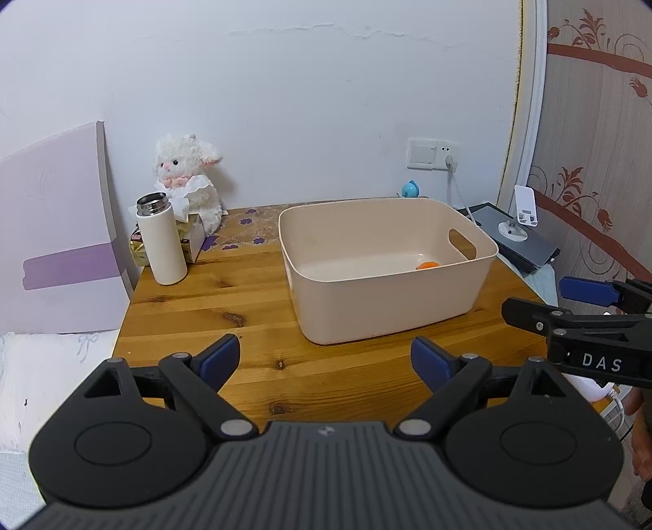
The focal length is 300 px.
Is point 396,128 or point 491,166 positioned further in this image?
point 491,166

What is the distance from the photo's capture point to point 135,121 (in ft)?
1.794

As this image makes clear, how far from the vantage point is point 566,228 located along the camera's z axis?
0.723 metres

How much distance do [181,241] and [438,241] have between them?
0.471 meters

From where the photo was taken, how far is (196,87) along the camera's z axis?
0.550 meters

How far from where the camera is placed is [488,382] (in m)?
0.084

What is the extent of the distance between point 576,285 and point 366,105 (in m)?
0.647

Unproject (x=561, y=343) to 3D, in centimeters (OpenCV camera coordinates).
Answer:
(11.1, 3.6, 10.9)

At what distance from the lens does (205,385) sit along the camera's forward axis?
0.077 meters

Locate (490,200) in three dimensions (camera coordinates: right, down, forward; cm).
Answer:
(57.5, -23.2, 94.0)

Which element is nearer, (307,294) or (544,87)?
(307,294)

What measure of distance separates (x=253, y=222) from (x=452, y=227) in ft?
1.413

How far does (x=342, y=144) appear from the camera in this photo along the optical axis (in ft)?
2.364

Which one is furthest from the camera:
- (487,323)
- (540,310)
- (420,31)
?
(420,31)

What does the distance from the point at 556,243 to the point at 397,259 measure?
0.641 meters

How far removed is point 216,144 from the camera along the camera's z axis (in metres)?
0.640

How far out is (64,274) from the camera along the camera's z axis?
57.7cm
